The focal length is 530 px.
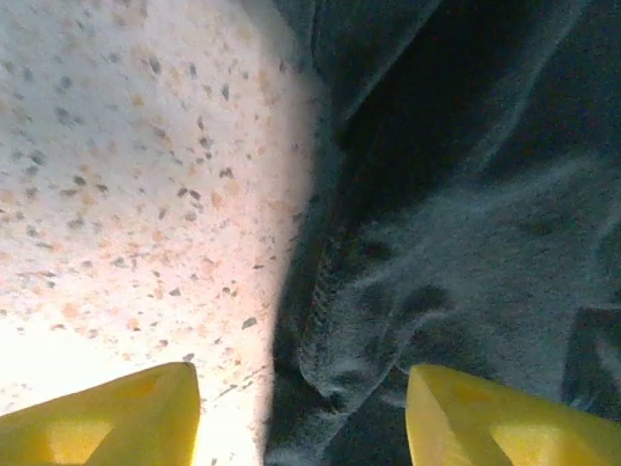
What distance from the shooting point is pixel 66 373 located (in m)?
0.133

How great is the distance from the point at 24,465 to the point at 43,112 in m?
0.075

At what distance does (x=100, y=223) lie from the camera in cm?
12.2

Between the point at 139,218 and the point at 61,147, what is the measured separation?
2.4 centimetres

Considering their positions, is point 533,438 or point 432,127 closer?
point 533,438

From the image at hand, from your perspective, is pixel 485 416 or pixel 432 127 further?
pixel 432 127

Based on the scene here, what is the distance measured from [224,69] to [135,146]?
0.027 m

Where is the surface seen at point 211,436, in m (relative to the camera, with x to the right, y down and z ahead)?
(-0.029, 0.060, 0.158)

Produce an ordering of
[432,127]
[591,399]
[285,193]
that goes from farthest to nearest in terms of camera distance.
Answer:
[591,399] → [285,193] → [432,127]

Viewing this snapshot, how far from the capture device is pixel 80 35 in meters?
0.106

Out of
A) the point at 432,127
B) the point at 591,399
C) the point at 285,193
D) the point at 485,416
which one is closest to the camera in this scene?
the point at 485,416

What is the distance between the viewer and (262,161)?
0.132 m

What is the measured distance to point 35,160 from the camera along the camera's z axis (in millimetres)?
112

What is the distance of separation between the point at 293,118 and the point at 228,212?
0.029 metres

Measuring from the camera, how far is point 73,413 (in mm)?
71

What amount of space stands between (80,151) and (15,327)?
0.149 ft

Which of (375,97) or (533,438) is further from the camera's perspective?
(375,97)

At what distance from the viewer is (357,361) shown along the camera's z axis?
136mm

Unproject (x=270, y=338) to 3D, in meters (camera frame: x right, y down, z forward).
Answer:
(-0.012, 0.030, 0.154)

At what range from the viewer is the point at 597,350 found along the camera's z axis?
0.200 metres

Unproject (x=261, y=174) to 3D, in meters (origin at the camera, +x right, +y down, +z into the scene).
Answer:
(-0.013, -0.015, 0.133)

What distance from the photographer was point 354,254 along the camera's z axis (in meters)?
0.117

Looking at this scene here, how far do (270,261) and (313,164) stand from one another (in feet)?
0.095
